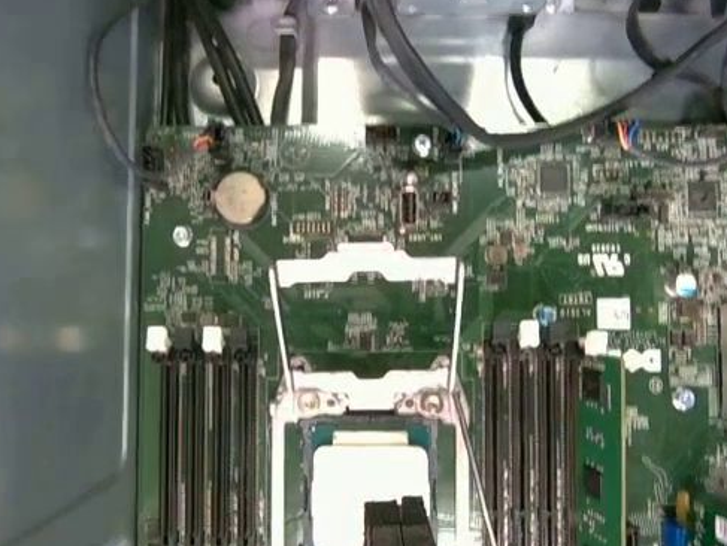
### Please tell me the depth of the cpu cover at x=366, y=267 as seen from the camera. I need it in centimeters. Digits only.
23.0

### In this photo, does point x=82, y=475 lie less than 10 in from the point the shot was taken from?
yep

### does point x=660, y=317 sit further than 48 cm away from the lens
nope

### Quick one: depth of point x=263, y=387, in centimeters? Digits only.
22.8

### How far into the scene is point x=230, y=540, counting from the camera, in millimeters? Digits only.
223

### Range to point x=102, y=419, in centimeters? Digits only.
20.5

